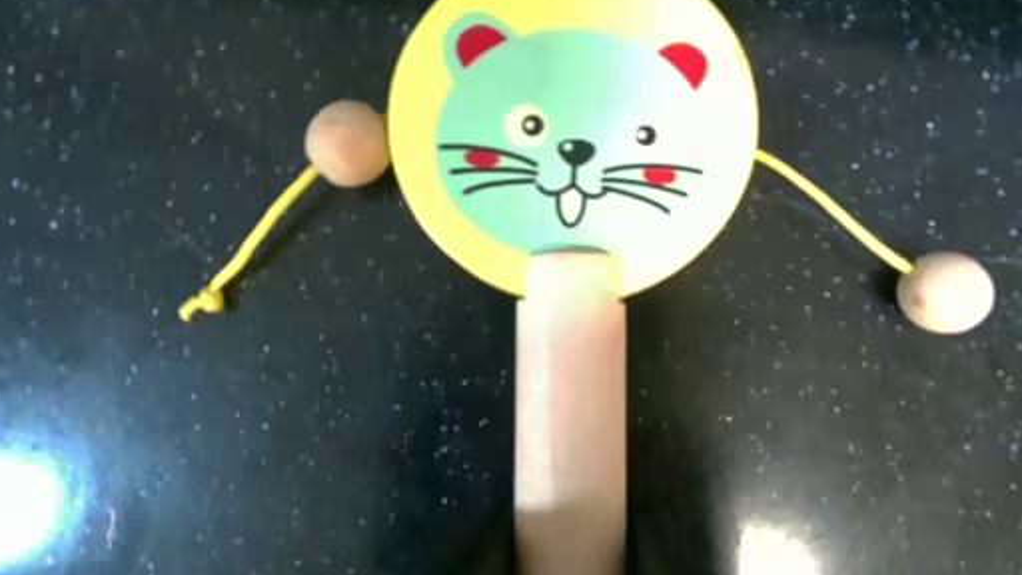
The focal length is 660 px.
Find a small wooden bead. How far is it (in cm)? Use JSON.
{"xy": [346, 142], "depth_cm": 8.6}
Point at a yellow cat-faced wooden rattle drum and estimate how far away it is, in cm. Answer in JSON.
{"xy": [567, 136], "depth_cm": 8.7}
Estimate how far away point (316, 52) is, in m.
0.099
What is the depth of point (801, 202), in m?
0.100
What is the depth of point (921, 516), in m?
0.101
